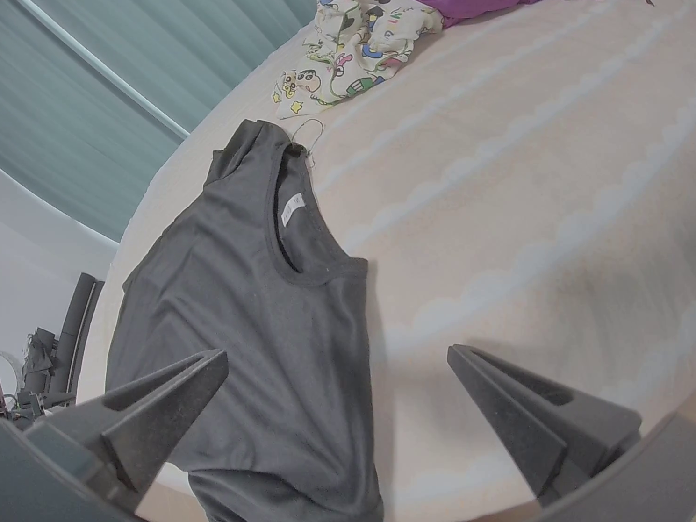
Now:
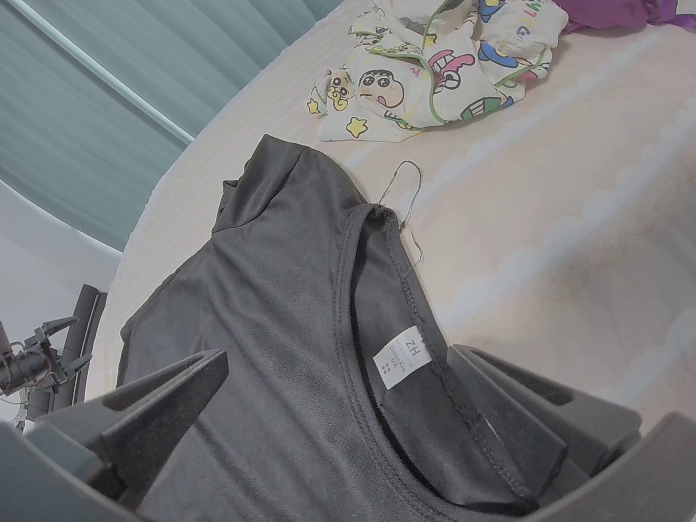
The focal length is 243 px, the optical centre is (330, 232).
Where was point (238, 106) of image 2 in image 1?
[228, 102]
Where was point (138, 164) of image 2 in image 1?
[136, 157]
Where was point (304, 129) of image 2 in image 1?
[270, 112]
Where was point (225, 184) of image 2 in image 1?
[214, 152]
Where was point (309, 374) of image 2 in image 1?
[250, 237]
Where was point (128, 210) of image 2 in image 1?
[125, 202]
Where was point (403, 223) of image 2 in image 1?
[308, 153]
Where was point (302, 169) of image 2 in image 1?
[263, 136]
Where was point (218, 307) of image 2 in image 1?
[204, 227]
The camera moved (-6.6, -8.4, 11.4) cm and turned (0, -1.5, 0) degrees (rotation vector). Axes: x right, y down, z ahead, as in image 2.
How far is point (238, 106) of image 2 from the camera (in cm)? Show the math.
In image 1: (228, 102)
Lens distortion: too large to triangulate
Depth ≈ 77.7 cm
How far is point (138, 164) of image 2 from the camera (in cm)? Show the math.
In image 1: (136, 157)
Lens distortion: too large to triangulate
Depth ≈ 142.2 cm
